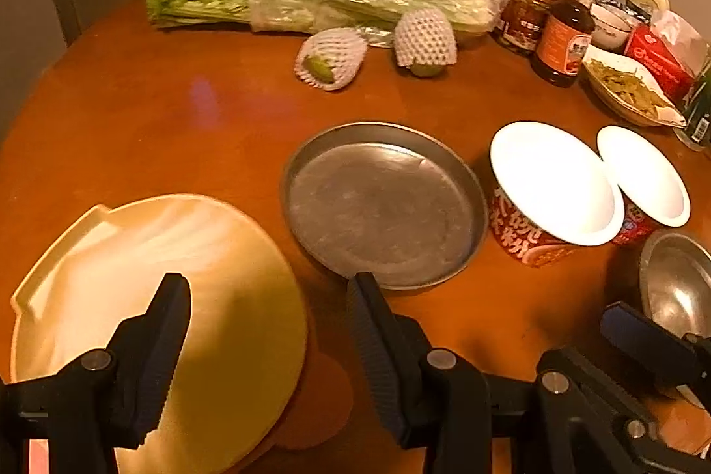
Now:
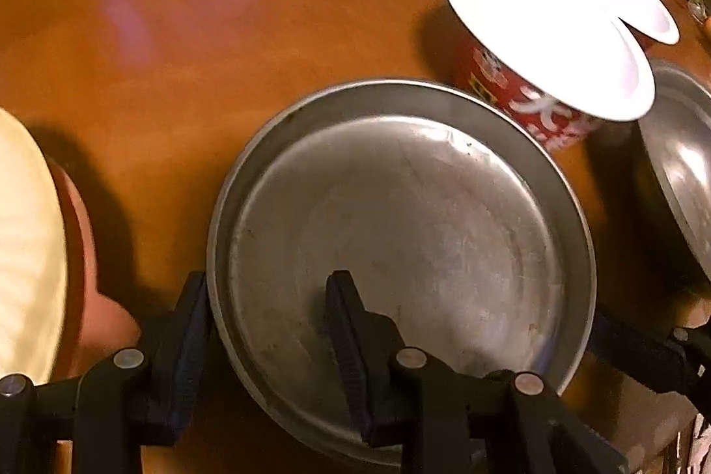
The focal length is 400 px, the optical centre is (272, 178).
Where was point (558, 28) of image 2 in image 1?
[600, 210]
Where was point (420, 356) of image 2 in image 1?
on the gripper
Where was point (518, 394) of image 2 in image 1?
on the gripper
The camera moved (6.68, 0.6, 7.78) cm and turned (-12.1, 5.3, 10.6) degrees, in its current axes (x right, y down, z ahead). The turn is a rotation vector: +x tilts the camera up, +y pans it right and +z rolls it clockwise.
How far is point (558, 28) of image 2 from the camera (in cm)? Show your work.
In image 1: (600, 210)
Lens distortion: too large to triangulate
Depth ≈ 13.6 cm
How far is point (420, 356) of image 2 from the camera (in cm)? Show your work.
In image 1: it moves with the camera, so can't triangulate
Depth ≈ 7.6 cm
